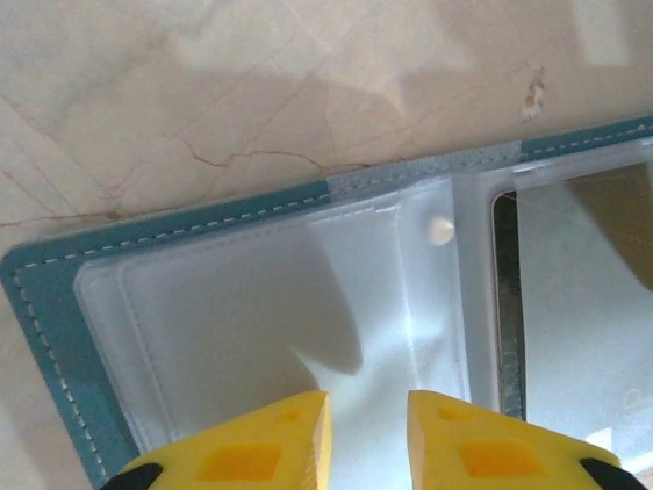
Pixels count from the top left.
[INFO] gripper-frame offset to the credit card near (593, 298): Right by 56 mm, then up by 10 mm, then forward by 27 mm
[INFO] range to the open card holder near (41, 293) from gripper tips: 68 mm
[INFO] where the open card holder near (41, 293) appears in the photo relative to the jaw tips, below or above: Above
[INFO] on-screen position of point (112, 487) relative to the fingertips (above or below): Below
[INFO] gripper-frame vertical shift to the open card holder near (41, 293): Up by 26 mm
